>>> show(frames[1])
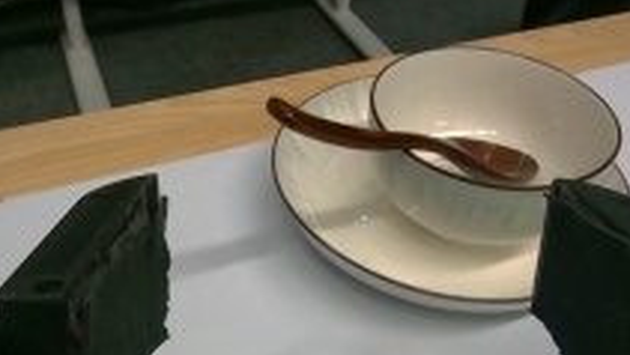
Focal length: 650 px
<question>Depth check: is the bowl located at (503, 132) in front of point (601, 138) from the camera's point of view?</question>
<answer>No.</answer>
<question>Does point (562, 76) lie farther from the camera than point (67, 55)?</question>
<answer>No.</answer>
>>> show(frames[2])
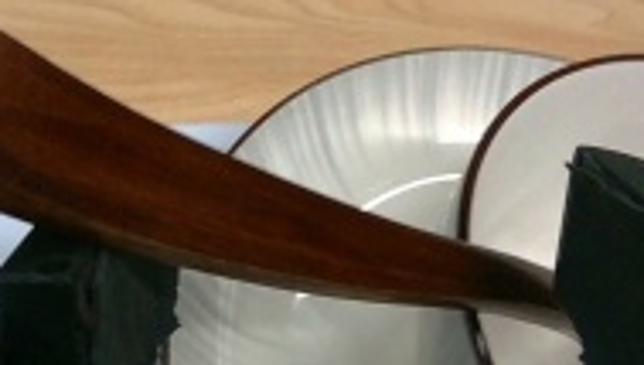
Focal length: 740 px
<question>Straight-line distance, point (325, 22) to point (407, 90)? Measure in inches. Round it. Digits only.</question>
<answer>4</answer>
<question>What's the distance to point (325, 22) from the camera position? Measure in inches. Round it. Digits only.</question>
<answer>11</answer>
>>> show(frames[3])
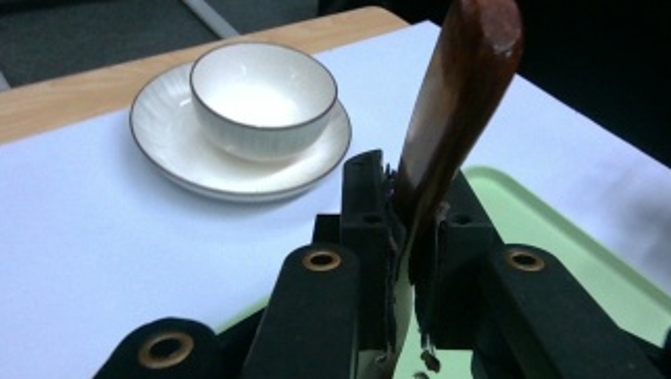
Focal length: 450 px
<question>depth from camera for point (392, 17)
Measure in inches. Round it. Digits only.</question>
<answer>27</answer>
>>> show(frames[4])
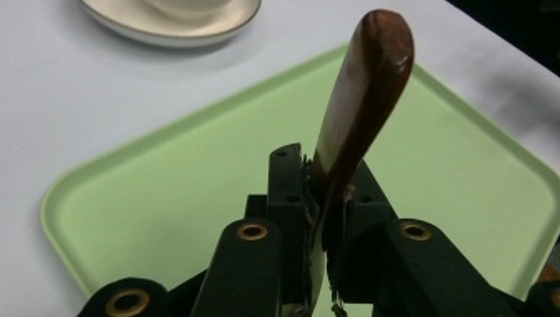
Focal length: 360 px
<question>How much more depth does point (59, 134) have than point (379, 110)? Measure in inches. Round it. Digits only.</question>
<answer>8</answer>
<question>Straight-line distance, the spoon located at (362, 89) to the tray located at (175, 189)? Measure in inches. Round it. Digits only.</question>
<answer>8</answer>
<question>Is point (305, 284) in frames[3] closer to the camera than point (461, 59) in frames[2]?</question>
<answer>Yes.</answer>
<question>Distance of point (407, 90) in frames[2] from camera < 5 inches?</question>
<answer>No.</answer>
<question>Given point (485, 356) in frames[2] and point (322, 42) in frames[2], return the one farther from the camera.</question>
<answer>point (322, 42) in frames[2]</answer>
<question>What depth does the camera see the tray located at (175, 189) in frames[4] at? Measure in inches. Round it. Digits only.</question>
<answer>10</answer>
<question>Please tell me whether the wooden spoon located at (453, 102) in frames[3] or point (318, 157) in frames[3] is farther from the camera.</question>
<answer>point (318, 157) in frames[3]</answer>
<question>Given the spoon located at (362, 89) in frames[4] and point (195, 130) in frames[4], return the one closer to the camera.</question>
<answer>spoon located at (362, 89) in frames[4]</answer>
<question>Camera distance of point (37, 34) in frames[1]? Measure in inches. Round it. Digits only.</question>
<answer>70</answer>
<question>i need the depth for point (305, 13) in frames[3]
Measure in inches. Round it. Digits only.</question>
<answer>76</answer>
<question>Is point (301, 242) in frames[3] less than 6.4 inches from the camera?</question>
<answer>No.</answer>
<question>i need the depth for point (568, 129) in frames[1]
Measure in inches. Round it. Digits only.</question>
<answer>13</answer>
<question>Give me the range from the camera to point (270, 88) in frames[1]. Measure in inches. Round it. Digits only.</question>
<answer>19</answer>
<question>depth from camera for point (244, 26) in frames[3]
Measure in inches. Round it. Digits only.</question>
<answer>70</answer>
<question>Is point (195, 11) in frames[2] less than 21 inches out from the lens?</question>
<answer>Yes.</answer>
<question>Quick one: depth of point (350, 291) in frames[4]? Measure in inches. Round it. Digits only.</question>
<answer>3</answer>
